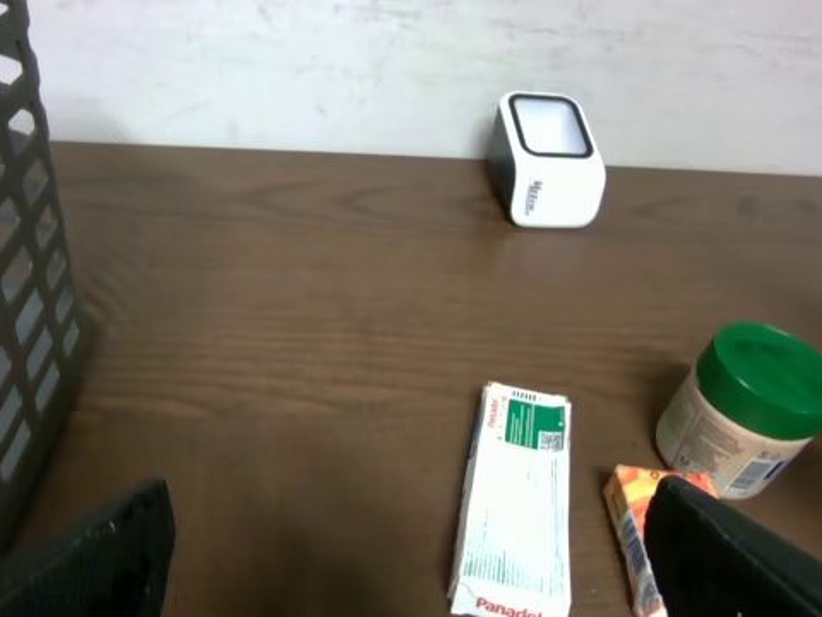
Operator: Would you say the barcode seen at (757, 465) is left or right of the gripper?
Robot: Right
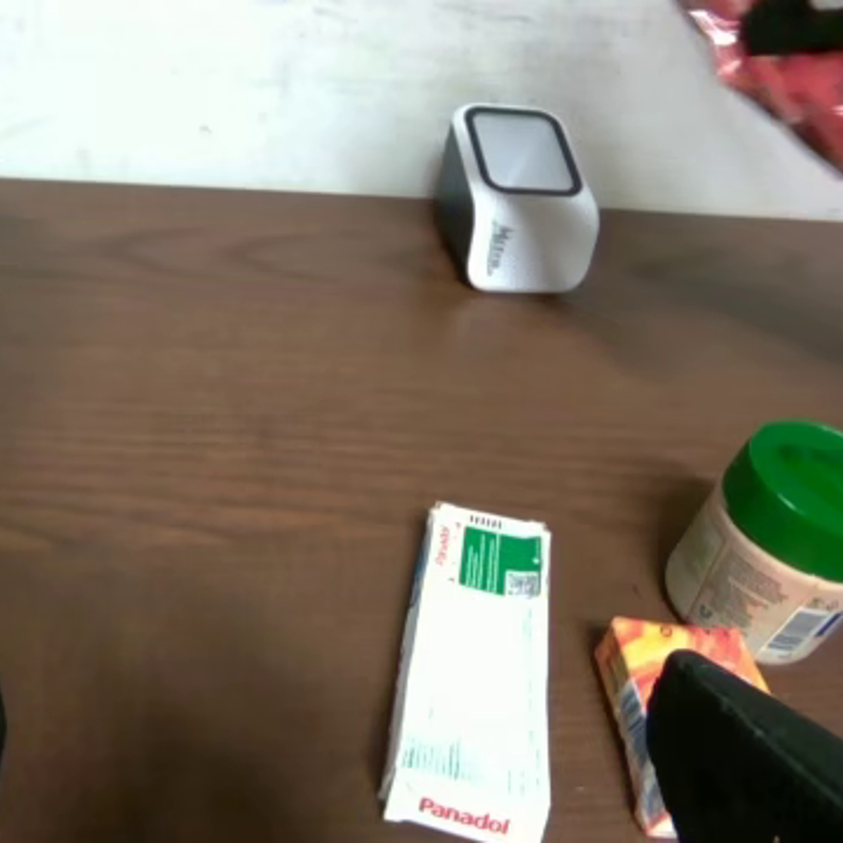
Operator: Would you say the barcode seen at (806, 619) is left or right of the gripper?
Robot: Right
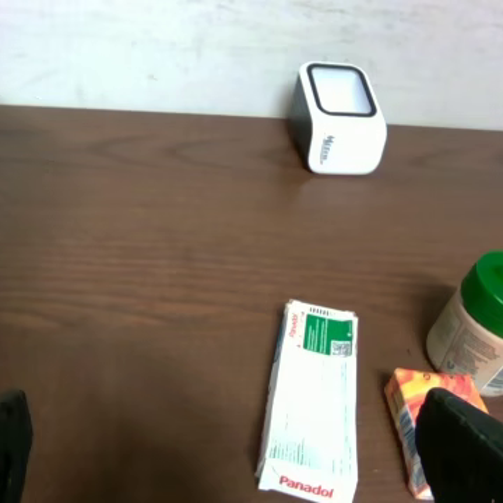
Operator: Would you say the small orange box seen at (411, 383) is left or right of the gripper?
Robot: Right
